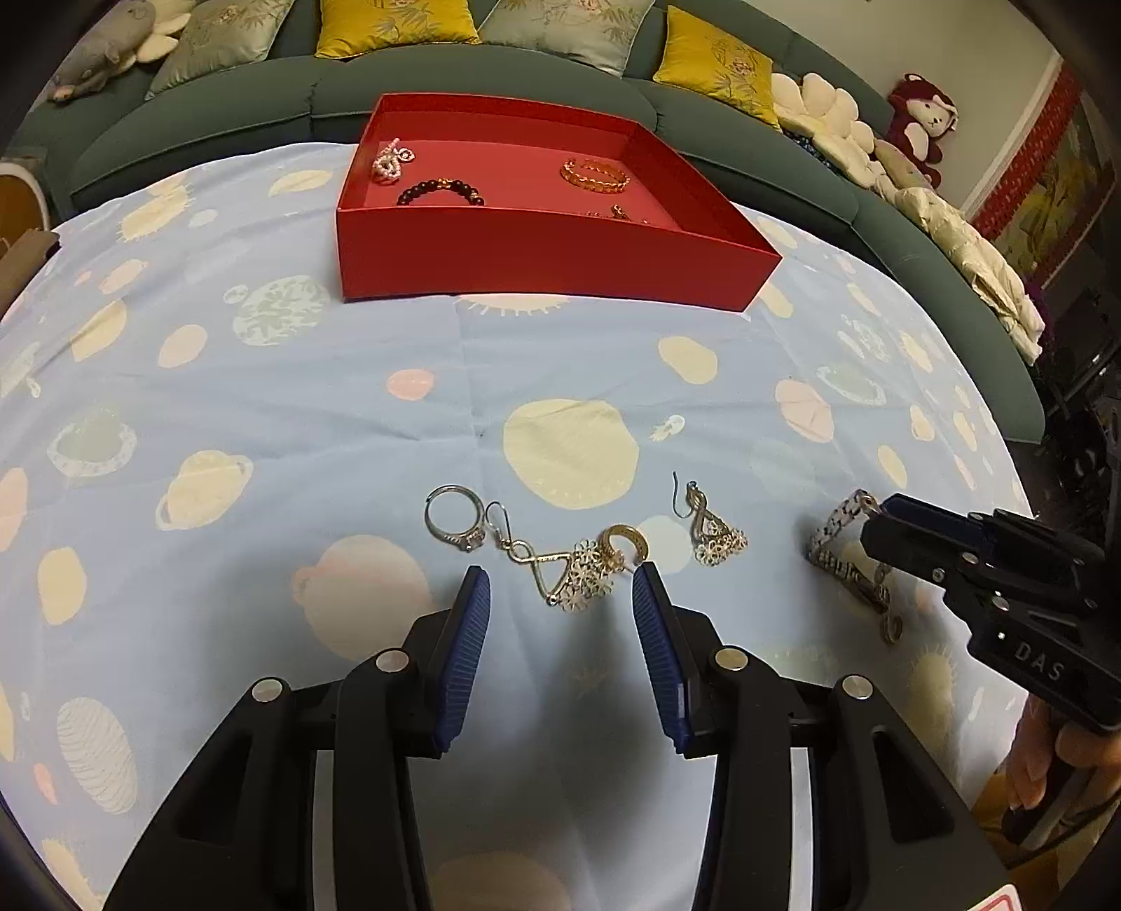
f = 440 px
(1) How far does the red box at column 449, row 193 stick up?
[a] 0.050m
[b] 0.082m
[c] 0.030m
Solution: a
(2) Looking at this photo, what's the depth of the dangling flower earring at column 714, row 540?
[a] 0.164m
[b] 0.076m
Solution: a
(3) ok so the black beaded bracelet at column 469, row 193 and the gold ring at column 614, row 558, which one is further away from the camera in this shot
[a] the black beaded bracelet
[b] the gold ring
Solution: a
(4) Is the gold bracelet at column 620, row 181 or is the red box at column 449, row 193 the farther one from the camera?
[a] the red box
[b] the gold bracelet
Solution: b
